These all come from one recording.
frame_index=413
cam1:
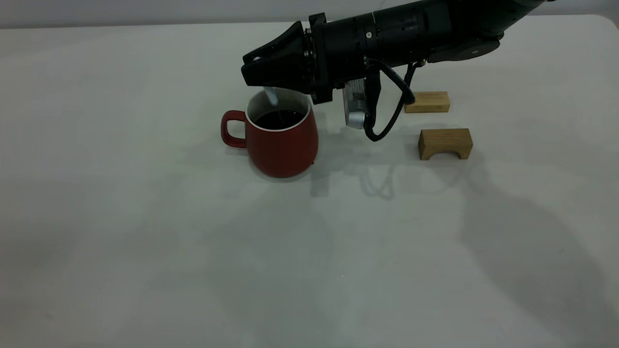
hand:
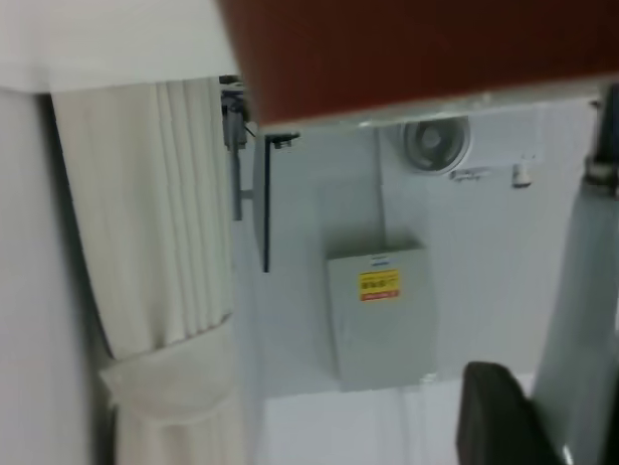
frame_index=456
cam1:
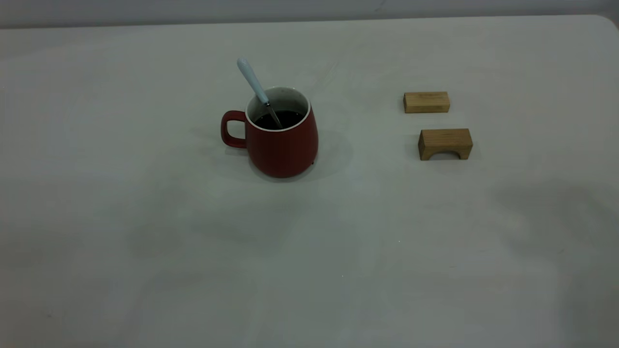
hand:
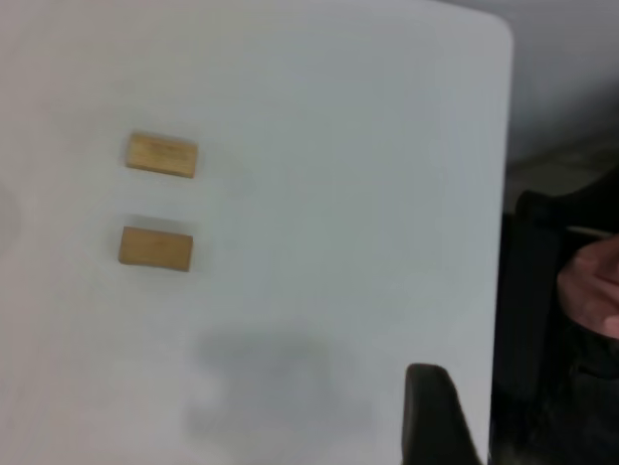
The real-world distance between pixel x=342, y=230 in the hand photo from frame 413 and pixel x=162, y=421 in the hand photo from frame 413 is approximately 8.5 feet.
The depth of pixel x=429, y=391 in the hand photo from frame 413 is 11.4 feet.
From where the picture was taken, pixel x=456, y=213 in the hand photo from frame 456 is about 2.1 feet away.
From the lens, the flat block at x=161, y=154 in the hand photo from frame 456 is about 1.9 feet away.
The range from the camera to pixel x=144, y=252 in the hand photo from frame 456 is 1.8 feet.
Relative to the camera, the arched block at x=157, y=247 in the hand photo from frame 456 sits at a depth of 1.8 feet.
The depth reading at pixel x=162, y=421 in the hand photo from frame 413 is 2.6 feet.
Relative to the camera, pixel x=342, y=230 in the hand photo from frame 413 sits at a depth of 11.0 feet.
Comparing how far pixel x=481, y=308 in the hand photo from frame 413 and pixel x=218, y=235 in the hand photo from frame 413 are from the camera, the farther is pixel x=481, y=308 in the hand photo from frame 413.
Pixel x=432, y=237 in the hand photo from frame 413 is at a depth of 11.0 feet.
